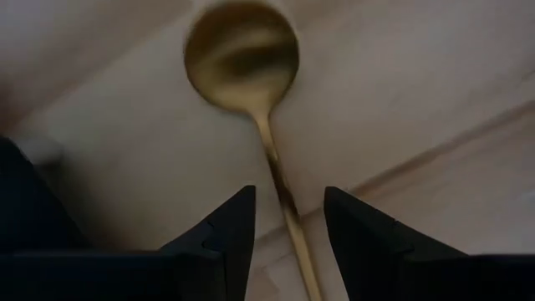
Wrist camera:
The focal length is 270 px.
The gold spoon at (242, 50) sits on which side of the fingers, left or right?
left

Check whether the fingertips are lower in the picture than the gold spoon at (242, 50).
yes

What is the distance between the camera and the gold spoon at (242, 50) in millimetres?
roughly 99 millimetres

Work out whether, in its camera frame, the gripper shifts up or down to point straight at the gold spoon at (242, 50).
up

